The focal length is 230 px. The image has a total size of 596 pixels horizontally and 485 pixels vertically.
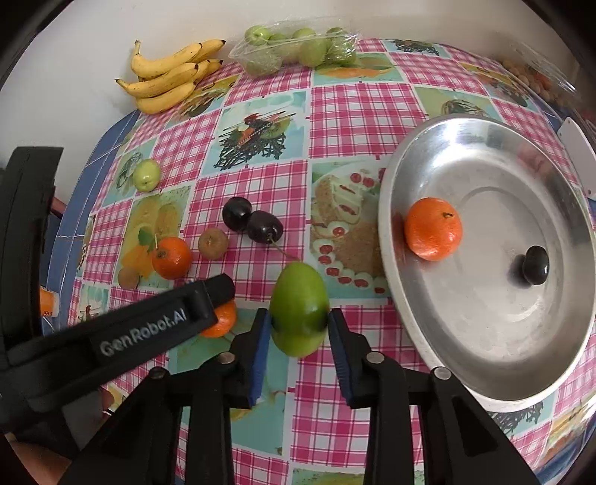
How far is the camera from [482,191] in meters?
0.143

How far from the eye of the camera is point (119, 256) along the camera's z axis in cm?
23.2

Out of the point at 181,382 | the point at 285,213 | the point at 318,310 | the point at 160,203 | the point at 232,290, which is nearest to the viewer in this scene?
the point at 181,382

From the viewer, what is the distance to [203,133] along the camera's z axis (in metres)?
0.252

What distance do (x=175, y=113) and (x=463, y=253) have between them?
45.4 cm

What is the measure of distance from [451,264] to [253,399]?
0.150 m

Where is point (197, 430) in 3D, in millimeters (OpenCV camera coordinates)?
(-26, 46, 44)

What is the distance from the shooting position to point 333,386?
0.134m

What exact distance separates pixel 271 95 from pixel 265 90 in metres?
0.022

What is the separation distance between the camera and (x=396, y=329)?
136 millimetres

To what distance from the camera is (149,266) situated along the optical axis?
0.686ft

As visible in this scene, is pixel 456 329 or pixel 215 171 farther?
pixel 215 171

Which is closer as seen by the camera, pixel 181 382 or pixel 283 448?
pixel 181 382

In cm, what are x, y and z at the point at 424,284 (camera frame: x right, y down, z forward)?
(8.6, 1.9, 13.6)

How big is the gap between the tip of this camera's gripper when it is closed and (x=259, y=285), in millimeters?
53

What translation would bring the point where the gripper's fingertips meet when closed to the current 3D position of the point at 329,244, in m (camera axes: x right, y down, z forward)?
(0.023, -0.046, 0.037)

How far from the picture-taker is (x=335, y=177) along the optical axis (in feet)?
0.593

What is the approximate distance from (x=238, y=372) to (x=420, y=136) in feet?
0.612

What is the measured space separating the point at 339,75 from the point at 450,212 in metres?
0.235

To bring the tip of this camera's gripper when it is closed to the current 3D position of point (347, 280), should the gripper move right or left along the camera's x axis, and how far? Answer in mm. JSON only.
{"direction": "right", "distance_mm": 34}

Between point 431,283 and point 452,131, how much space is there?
130 millimetres

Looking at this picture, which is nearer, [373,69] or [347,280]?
[347,280]

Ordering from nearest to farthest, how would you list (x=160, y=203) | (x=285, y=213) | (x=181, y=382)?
(x=181, y=382) < (x=285, y=213) < (x=160, y=203)

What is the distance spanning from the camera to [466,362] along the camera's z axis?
10.7 centimetres

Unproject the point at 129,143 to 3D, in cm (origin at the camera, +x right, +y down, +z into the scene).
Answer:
(-33.9, -22.9, 33.0)

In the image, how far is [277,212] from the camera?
0.186 meters

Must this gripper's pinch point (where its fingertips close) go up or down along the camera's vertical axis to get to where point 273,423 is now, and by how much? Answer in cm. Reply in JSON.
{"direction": "down", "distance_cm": 8.4}
